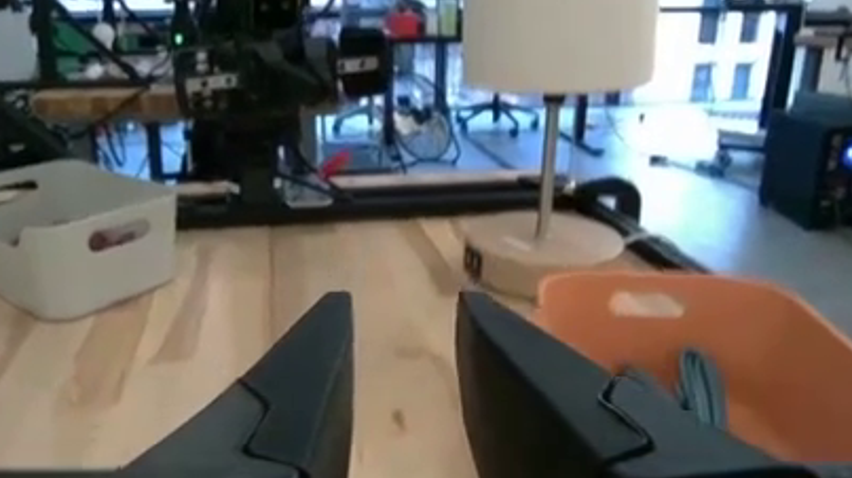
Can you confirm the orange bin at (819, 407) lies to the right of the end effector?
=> Yes
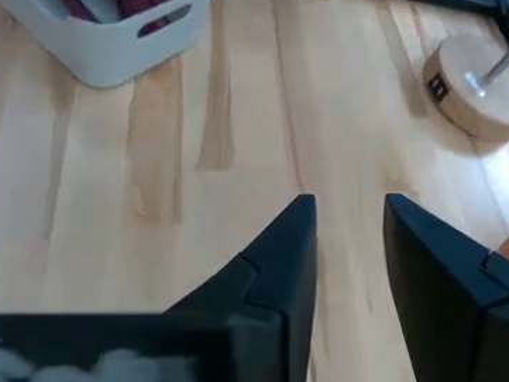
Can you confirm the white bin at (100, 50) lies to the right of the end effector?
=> No
